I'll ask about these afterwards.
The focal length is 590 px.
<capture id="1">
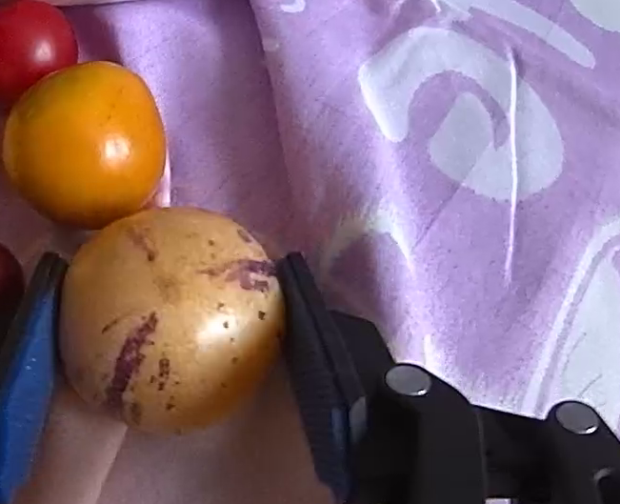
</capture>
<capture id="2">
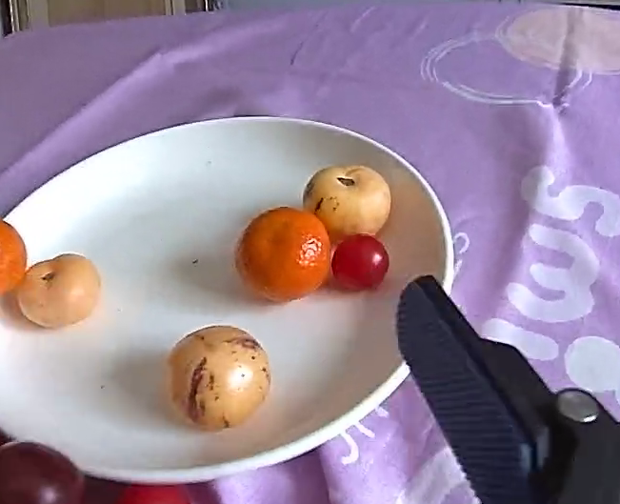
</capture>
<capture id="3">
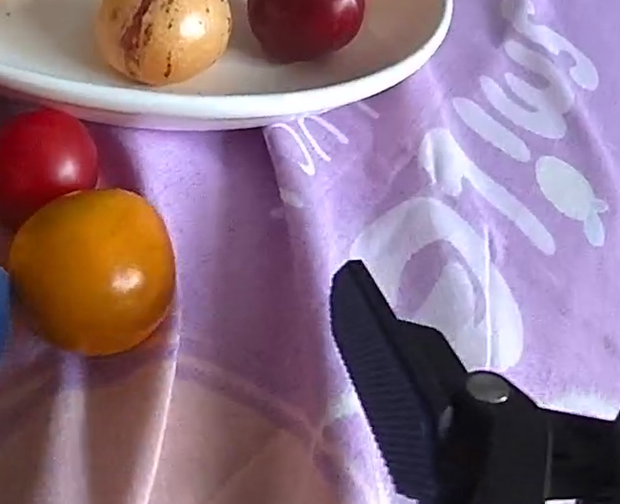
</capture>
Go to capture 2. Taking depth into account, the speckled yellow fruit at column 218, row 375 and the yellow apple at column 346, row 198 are twelve centimetres apart.
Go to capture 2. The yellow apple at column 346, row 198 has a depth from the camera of thirty centimetres.
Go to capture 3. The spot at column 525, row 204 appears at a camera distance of twenty-two centimetres.
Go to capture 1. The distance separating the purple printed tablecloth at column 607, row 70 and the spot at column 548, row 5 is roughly three centimetres.
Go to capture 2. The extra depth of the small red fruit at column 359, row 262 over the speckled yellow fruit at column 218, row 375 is five centimetres.
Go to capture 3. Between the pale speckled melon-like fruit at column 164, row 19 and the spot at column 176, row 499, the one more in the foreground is the spot at column 176, row 499.
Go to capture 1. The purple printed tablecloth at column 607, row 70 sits eighteen centimetres from the camera.
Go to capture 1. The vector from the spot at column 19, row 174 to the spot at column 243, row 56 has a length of eight centimetres.
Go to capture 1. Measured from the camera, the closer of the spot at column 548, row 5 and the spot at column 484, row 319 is the spot at column 484, row 319.
